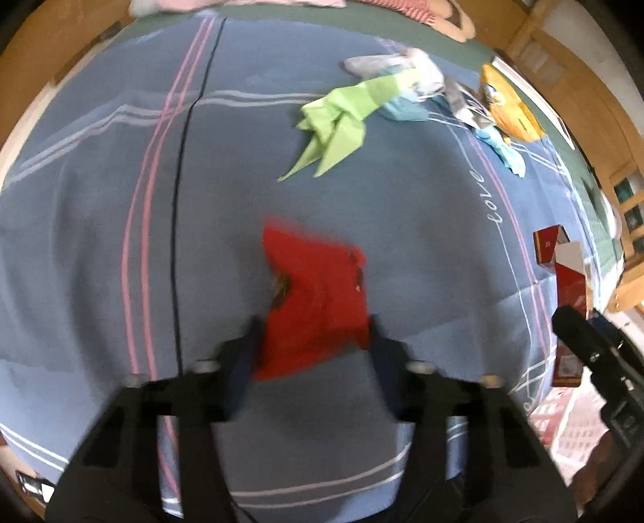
* **depth reading for the point at (274, 452):** 10.8 cm
* **camera-to-point at (156, 293) distance:** 12.7 cm
* **less depth (the point at (357, 141) vs the point at (278, 466)):** the point at (278, 466)
